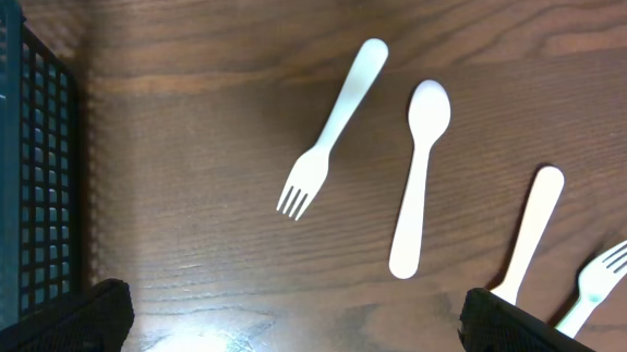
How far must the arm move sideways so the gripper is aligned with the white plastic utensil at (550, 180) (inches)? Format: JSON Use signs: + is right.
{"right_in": 8.1}
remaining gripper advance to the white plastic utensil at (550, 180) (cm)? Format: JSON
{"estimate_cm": 18.8}
